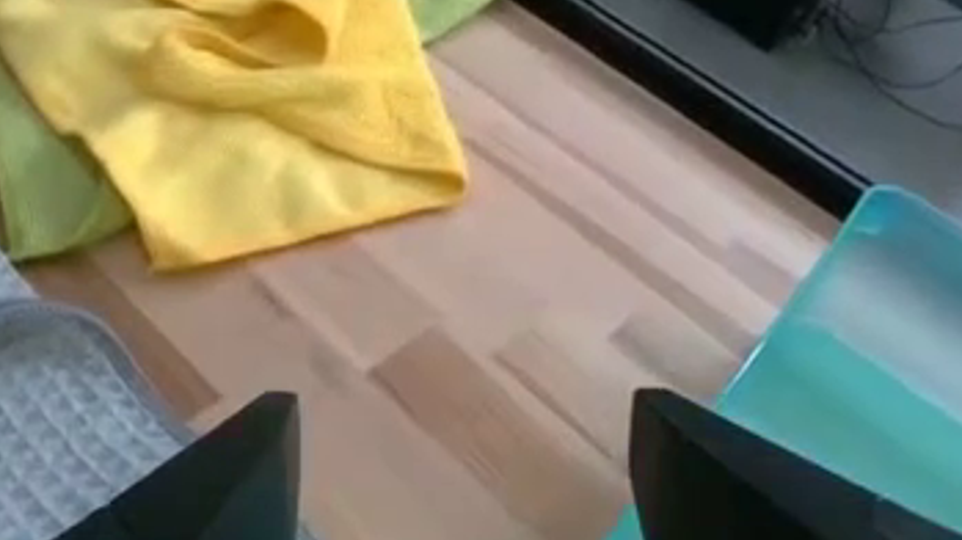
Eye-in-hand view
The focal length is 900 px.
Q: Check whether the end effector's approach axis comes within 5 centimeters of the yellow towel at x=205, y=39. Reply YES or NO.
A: NO
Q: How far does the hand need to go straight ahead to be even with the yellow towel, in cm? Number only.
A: 30.1
